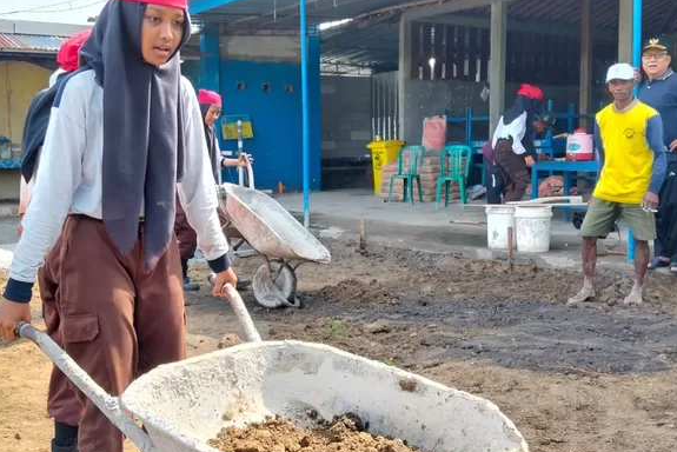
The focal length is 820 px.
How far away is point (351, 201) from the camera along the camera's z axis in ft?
44.3

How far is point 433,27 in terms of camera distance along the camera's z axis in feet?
48.8

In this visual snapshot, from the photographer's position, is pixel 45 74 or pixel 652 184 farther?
pixel 45 74

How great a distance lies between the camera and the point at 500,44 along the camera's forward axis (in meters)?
13.3

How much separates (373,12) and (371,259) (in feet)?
24.1

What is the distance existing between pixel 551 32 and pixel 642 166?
10.7m

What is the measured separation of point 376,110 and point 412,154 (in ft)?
18.1

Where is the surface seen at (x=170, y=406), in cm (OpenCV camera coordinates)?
(-49, 53, 239)

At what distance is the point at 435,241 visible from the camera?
340 inches

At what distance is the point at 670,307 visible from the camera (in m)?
6.10

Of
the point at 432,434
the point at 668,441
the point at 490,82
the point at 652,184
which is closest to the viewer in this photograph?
the point at 432,434

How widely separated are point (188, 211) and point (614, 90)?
3956 millimetres

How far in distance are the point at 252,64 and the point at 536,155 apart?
23.3ft

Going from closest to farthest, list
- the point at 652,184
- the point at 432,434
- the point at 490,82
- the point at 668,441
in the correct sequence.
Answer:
the point at 432,434 < the point at 668,441 < the point at 652,184 < the point at 490,82

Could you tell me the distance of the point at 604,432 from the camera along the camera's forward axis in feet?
12.3

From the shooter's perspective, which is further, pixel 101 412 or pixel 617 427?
pixel 617 427

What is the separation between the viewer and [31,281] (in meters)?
2.49

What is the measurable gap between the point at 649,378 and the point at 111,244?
3169mm

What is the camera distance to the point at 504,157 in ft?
32.8

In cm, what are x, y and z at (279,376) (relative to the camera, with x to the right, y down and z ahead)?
(-19, 49, 267)

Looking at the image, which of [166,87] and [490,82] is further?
[490,82]

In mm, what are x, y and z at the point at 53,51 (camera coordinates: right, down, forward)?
(-4598, -2822, 13212)

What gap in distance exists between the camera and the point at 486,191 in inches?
479
